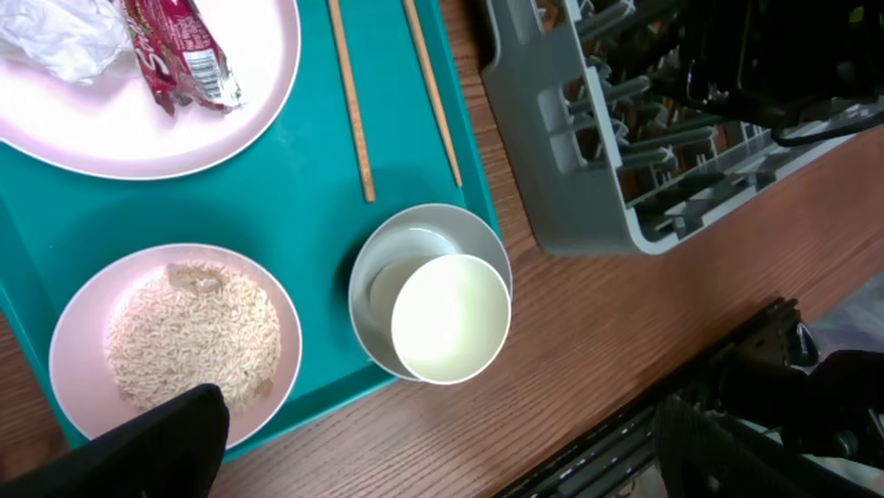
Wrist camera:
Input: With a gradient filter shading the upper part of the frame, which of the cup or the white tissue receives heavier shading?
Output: the white tissue
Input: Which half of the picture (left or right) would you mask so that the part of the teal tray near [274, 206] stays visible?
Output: right
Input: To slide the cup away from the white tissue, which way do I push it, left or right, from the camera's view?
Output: right
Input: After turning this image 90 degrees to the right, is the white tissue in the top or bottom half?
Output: top
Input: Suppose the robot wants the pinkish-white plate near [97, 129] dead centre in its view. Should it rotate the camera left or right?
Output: left
